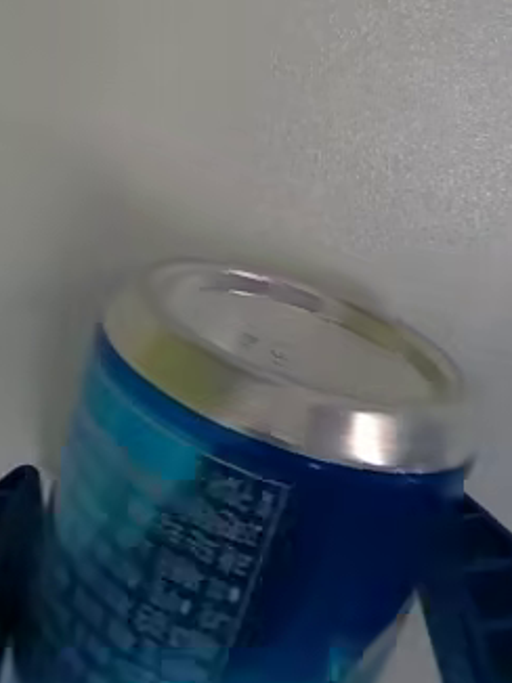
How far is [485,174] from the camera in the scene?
0.134 meters

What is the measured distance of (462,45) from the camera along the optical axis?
0.416 feet

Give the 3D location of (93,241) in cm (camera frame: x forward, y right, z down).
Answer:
(13.8, -2.8, -1.7)

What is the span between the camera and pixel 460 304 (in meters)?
0.140

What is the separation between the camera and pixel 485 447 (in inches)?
5.82

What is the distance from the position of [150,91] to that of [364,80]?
0.034 m

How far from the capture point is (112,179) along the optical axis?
0.135 meters

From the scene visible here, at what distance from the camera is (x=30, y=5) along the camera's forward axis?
0.414ft

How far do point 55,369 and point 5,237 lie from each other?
2.5 cm

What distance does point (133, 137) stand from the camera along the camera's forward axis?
13.2 centimetres

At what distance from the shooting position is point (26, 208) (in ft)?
0.449

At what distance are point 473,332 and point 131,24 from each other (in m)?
0.076

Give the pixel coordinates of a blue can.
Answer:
(240, 560)

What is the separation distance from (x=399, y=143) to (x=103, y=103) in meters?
0.049

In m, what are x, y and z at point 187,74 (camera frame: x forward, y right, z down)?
(0.128, -0.011, -0.043)
